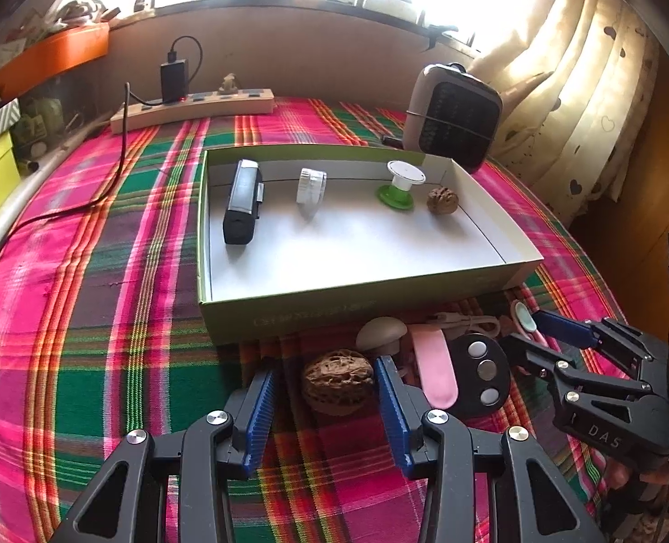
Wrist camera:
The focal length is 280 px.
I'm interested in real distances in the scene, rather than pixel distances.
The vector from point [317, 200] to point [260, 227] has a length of 46 millimeters.
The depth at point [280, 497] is 86 millimeters.
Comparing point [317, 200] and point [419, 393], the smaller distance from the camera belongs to point [419, 393].
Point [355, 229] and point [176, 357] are 145 millimeters apart.
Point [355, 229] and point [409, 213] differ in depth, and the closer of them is point [355, 229].
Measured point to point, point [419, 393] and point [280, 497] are 72 millimeters apart.
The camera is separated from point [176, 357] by 117 millimeters.
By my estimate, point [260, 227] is 184 millimeters from the camera.
